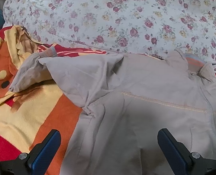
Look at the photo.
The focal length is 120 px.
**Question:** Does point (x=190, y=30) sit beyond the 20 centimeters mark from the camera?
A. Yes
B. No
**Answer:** A

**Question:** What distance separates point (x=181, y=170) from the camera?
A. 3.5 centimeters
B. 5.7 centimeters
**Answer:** B

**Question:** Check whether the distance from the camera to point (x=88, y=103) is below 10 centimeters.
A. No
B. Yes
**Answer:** A

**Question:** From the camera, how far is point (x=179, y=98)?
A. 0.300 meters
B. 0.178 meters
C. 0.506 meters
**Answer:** A

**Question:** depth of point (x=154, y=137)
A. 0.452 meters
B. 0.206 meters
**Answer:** B

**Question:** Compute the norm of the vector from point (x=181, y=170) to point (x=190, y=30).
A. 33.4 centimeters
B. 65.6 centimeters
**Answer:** B

